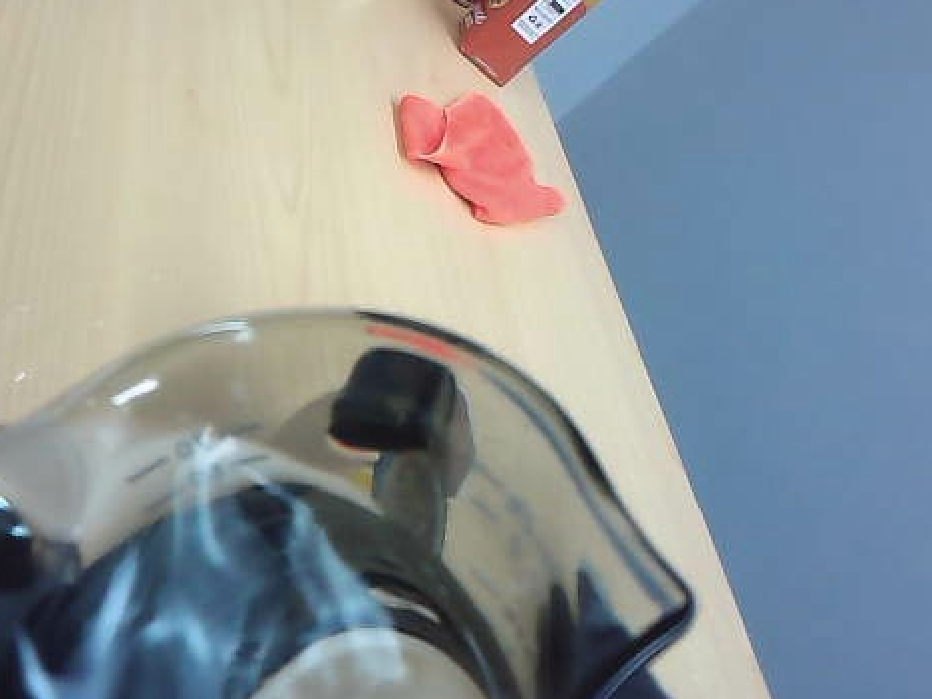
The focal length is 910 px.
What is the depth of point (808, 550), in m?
1.587
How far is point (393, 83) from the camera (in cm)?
77.4
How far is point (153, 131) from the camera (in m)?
0.520
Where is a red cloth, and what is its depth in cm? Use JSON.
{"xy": [480, 154], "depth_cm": 76.0}
